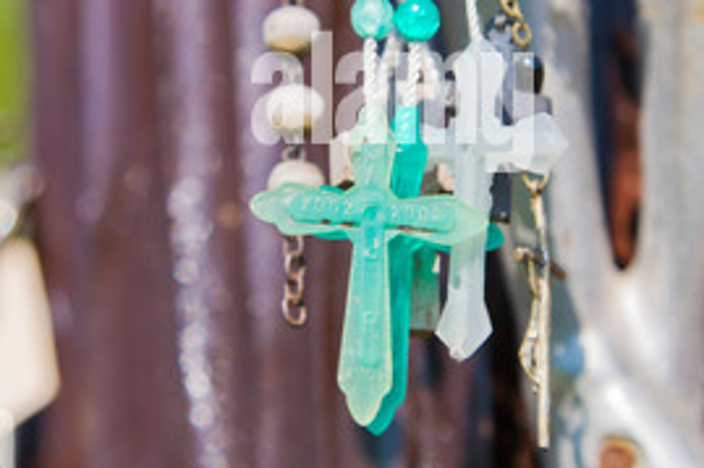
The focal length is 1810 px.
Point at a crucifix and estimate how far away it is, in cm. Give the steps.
Pixel: (475, 181)
Edges: (461, 359), (498, 53)
Span in the image = sqrt((498 - 461)**2 + (359 - 53)**2) = 308 px
Actual span ~ 4.0 cm
Distance from the camera = focal length * actual span / span in the image = 1810 * 4.0 / 308 = 23.5 cm
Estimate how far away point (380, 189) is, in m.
0.231
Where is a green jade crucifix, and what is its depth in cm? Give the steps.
Pixel: (370, 252)
Edges: (367, 113), (375, 430)
Span in the image = sqrt((375 - 367)**2 + (430 - 113)**2) = 317 px
Actual span ~ 4.0 cm
Distance from the camera = focal length * actual span / span in the image = 1810 * 4.0 / 317 = 22.8 cm
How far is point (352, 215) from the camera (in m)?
0.232
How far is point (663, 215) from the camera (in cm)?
28.7
